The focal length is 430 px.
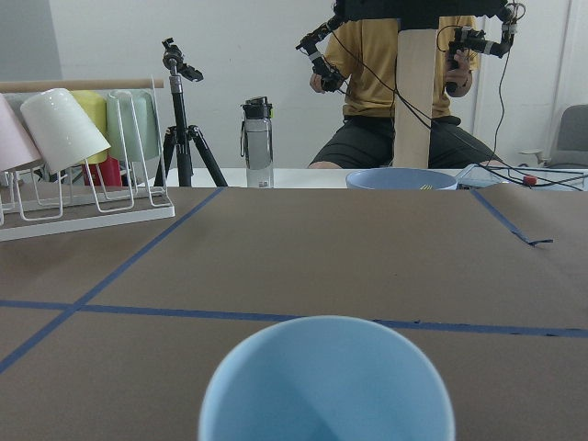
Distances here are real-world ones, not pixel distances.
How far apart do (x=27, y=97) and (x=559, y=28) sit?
8.433 ft

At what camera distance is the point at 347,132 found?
1568 mm

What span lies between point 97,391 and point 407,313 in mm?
215

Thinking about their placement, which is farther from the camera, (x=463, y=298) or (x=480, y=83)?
(x=480, y=83)

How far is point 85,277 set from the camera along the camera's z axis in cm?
39.8

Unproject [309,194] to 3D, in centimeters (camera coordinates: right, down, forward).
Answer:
(2.3, -4.4, 66.5)

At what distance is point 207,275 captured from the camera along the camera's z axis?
0.396 metres

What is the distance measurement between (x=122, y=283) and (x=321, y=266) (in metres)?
0.182

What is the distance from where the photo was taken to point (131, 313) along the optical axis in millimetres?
332

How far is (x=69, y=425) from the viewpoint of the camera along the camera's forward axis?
0.736 feet

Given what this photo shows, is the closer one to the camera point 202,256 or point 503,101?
point 202,256

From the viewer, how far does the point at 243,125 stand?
3.390 feet

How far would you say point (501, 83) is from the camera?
2326 millimetres

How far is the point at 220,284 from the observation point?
0.377 metres

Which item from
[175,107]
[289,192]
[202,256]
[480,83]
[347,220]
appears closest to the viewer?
[202,256]

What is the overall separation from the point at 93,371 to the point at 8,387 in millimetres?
47

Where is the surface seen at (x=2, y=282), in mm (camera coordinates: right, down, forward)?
(-269, 55, 392)

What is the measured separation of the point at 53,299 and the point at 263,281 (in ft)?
0.578

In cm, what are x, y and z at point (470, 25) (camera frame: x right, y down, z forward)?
(57.5, -64.5, 139.0)

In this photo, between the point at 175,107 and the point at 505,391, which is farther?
the point at 175,107

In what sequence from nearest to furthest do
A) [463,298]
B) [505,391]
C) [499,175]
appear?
[505,391] < [463,298] < [499,175]

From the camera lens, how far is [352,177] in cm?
80.5

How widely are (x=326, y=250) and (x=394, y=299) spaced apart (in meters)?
0.117
